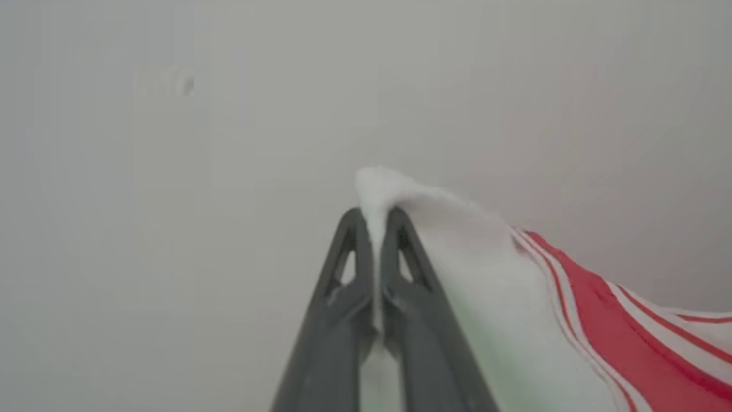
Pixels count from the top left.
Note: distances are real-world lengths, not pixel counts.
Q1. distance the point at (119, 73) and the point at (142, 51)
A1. approx. 20 mm

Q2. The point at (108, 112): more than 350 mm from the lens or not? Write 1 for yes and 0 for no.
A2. 0

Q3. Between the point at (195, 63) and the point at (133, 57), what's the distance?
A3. approx. 35 mm

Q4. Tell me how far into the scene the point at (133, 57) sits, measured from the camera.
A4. approx. 254 mm

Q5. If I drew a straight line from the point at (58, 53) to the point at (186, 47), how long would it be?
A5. approx. 81 mm

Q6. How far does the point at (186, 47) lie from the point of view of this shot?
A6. approx. 252 mm

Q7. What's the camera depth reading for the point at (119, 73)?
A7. approx. 259 mm

